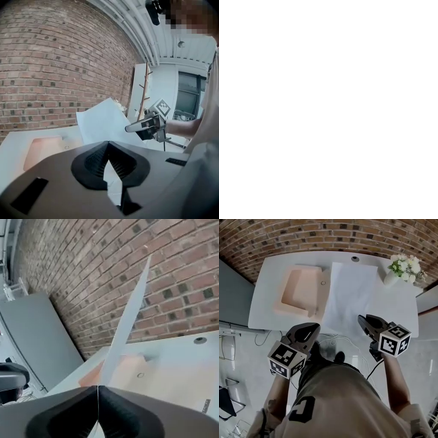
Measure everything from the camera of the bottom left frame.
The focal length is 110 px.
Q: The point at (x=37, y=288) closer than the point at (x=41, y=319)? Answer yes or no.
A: No
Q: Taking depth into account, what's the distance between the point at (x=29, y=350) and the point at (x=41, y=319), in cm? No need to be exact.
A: 31
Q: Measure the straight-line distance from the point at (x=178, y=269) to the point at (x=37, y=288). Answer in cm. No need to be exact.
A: 150
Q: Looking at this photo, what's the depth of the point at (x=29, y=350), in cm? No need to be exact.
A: 83
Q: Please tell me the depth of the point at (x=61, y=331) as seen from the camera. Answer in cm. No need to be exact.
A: 109
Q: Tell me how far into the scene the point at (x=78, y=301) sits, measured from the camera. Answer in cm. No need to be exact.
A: 92
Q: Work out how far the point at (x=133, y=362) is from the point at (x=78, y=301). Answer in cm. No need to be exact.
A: 66
